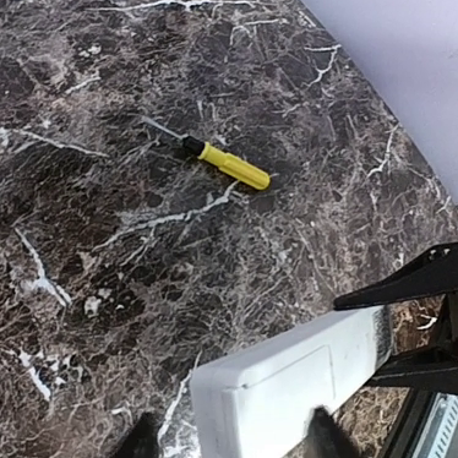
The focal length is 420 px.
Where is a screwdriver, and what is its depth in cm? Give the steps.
Pixel: (230, 164)
Endpoints: (142, 117), (267, 184)
Span in pixels = √((267 − 142)² + (184 − 117)²) = 142 px
Physical span ≈ 14.4 cm
Distance = focal length × physical span ÷ span in pixels = 420 × 14.4 ÷ 142 = 42.6 cm
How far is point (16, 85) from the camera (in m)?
0.336
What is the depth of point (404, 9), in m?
0.653
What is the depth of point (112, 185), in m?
0.353
